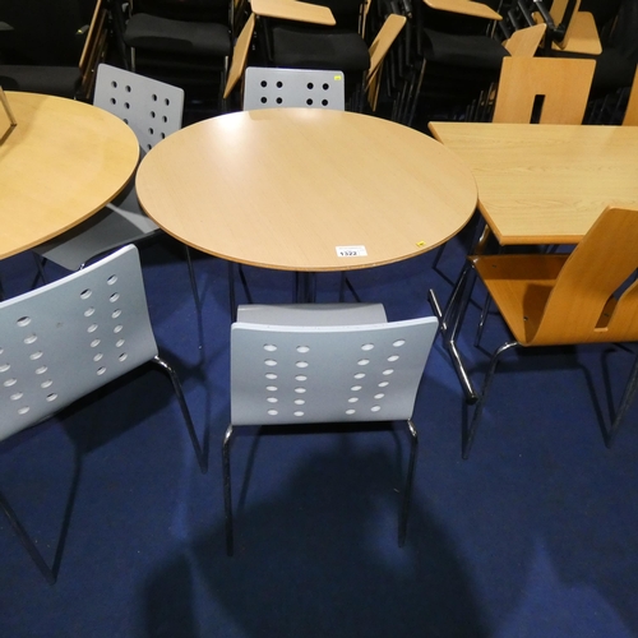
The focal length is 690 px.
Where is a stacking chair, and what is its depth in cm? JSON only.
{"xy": [126, 209], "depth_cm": 225.7}
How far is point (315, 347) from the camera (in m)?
1.41
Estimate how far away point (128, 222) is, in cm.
220.9
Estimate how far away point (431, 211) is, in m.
1.83
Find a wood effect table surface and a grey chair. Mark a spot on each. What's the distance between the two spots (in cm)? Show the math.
Wood effect table surface: at (305, 188), depth ~ 190.0 cm
Grey chair: at (324, 373), depth ~ 148.8 cm
Offset across the image ~ 47.8 cm
Depth offset = 190.0 - 148.8 = 41.2 cm
Total distance = sqrt(offset across the image**2 + depth offset**2) = sqrt(47.8**2 + 41.2**2) = 63.1 cm
